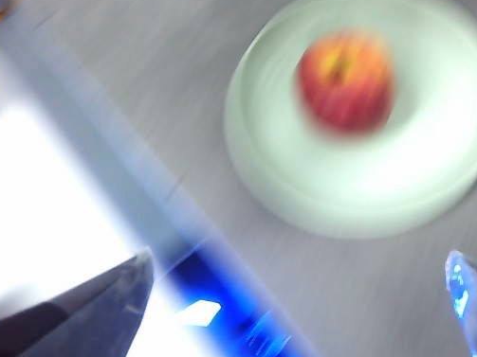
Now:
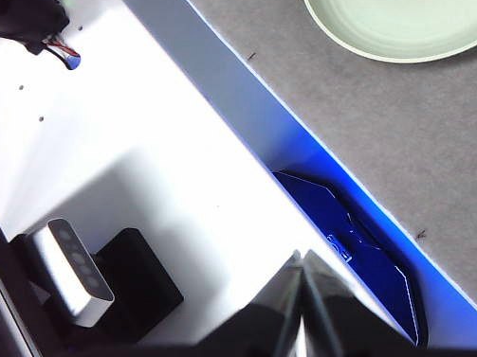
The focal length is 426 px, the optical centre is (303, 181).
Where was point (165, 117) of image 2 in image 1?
[67, 247]
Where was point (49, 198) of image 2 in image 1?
out of view
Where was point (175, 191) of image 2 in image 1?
hidden
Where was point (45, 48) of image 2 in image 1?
out of view
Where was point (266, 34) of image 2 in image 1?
[195, 160]
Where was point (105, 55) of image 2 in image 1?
[2, 163]
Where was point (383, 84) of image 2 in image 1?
[322, 233]
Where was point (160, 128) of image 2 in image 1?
[60, 260]
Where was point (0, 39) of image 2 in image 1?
out of view
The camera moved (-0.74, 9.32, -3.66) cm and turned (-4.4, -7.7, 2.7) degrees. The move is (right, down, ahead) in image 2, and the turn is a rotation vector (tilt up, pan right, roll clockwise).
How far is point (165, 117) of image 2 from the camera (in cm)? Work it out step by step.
Match in image 1: (67, 247)
Lens distortion: small
With the camera's turn undone = (67, 247) rotated by (4.4, 7.7, -2.7) degrees = (141, 220)
Parallax in y = 220 − 117 = 103 px
Pixels from centre = 220 − 181 = 39 px
Depth = (focal length × move down − pixels from centre × move ahead) / parallax = (426 × 9.32 − 39 × (-3.66)) / 103 = (3970.32 − (-142.74)) / 103 = 4113.06 / 103 = 39.9 cm
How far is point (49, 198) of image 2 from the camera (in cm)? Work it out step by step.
Match in image 1: out of view, so can't triangulate
Depth by eye ≈ 42.8 cm
